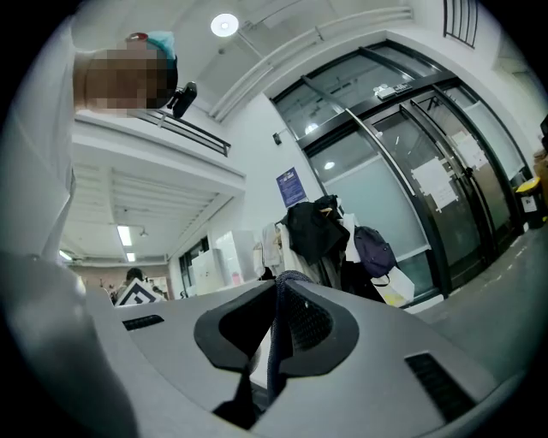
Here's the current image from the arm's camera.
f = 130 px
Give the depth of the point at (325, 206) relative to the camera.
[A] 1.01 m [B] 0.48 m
A
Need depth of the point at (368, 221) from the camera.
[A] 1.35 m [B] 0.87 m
A
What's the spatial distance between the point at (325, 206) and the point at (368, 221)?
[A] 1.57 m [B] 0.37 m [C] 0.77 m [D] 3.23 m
C
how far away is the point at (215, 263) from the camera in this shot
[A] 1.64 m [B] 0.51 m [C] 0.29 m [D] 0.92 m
A
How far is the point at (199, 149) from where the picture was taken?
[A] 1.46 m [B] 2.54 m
A
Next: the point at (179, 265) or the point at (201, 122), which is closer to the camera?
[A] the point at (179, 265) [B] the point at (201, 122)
B
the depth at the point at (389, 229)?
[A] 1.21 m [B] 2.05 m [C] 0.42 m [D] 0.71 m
A
